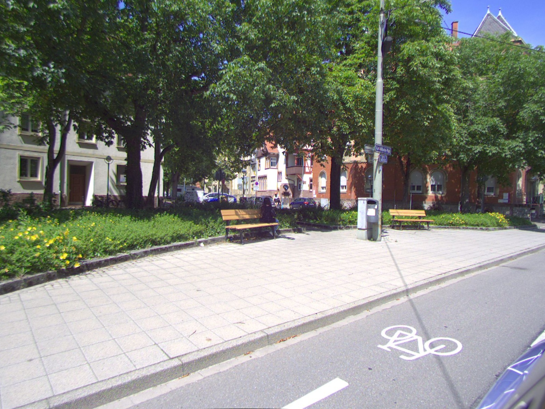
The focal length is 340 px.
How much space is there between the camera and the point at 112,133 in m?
11.5

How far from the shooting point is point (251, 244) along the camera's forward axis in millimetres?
8557

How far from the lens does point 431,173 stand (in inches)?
1444

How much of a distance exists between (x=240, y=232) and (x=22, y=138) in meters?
20.5

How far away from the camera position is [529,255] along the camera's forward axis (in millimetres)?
10625

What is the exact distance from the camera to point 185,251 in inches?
280

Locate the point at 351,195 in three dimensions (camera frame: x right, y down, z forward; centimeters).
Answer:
(844, -89, 3710)

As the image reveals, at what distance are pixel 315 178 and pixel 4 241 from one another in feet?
136

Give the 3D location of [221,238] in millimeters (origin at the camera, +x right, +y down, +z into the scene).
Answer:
(-1339, 849, 8836)

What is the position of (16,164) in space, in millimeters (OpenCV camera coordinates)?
(-17034, -2554, 21234)

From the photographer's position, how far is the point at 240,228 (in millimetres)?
8596

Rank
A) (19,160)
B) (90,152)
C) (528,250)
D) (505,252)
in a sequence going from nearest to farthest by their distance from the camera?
(505,252) → (528,250) → (19,160) → (90,152)

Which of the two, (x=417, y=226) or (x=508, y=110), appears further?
(x=508, y=110)

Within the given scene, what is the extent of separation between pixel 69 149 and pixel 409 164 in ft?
97.3

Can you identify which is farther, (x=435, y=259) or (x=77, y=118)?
(x=77, y=118)

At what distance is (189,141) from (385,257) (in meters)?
11.3

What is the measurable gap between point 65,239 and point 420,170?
3723 centimetres

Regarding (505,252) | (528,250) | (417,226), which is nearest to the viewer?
(505,252)

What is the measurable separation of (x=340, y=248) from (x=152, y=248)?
15.4 feet

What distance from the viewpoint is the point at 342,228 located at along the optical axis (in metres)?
13.7

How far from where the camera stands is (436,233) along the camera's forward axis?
14022 millimetres

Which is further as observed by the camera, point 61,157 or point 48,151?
point 61,157

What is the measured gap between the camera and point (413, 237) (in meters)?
12.3
